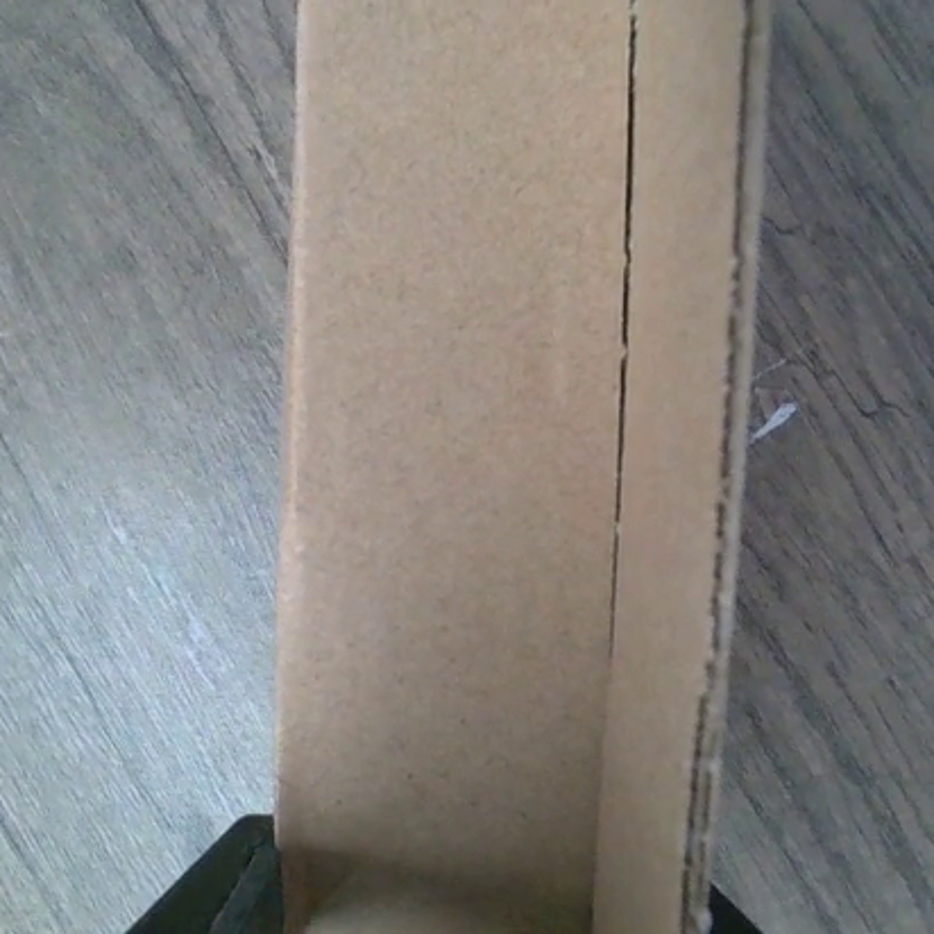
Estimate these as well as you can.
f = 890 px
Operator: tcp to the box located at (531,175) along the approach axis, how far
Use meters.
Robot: 0.011m
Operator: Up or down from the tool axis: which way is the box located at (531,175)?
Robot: up
